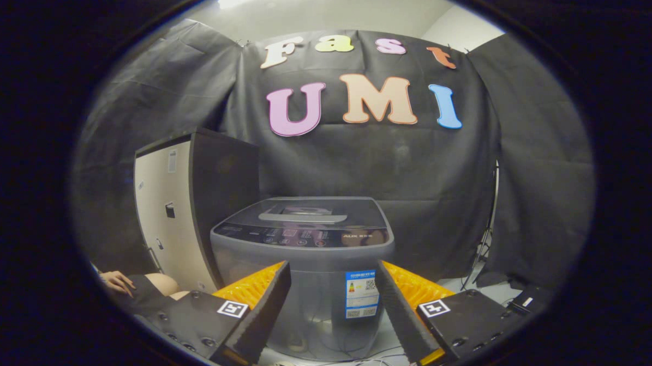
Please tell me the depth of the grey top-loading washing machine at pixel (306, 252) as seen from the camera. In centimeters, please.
I'd estimate 22.6 cm.
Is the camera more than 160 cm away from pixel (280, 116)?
no
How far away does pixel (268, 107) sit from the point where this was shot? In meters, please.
Looks like 0.807 m.
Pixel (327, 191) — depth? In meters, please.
Close to 0.807 m.
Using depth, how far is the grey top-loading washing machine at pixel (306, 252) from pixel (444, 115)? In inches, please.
It comes to 37.6 in.
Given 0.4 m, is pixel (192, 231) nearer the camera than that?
yes
